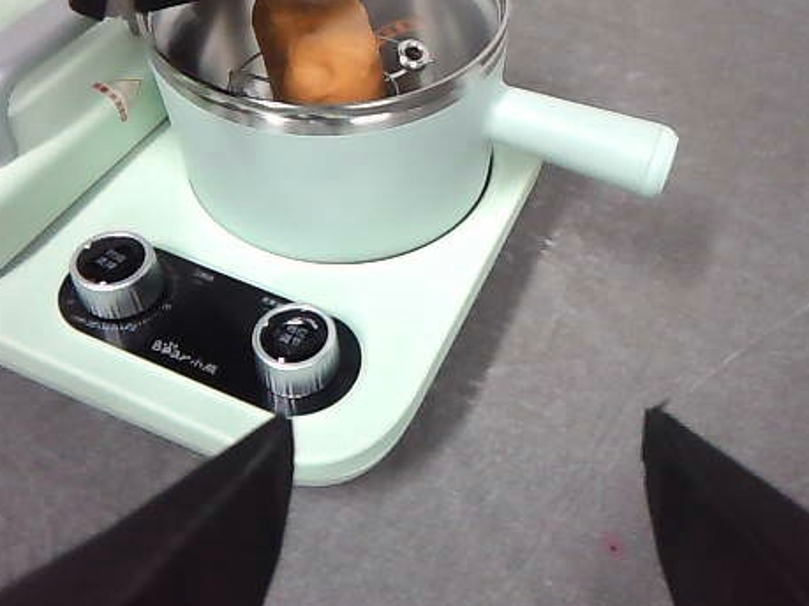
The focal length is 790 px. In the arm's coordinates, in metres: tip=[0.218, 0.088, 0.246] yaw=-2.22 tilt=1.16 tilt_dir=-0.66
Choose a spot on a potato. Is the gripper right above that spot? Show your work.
Potato: at (316, 43)
Where the gripper would land: below the picture
Gap right in the picture ≈ -0.064 m
Gap up in the picture ≈ 0.240 m
Picture right, in the arm's axes = (cos(yaw), sin(yaw)) = (cos(-2.22), sin(-2.22)) = (-0.605, -0.797)
Picture up, in the arm's axes = (-sin(yaw), cos(yaw)) = (0.797, -0.605)
Move = gap right × picture right + gap up × picture up = -0.064 × (-0.605, -0.797) + 0.240 × (0.797, -0.605) = (0.230, -0.094) m
Target = tip + move = (0.218, 0.088) + (0.230, -0.094) = (0.448, -0.006) m
Length of the move = √(0.230² + (-0.094)²) = 0.248 m
Lined up (within 0.02 m)? 0.248 ≥ 0.02, so no
